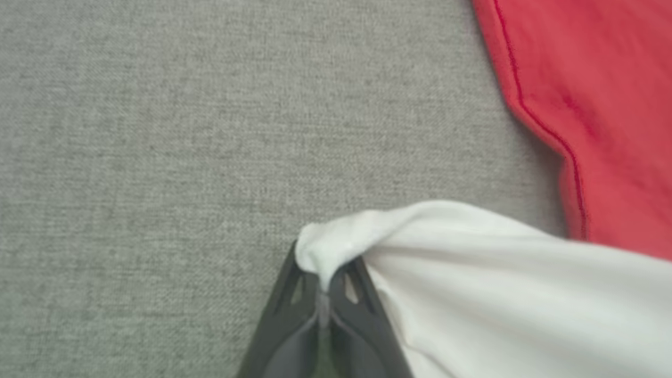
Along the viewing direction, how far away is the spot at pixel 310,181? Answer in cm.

Approximately 12.1 cm.

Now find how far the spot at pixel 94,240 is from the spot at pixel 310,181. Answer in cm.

Approximately 5.8 cm.

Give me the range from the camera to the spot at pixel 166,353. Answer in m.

Approximately 0.093 m.

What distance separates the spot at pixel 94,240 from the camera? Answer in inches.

Approximately 4.1 in.

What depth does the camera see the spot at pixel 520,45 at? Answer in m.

Approximately 0.161 m.

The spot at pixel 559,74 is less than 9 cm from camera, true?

No.

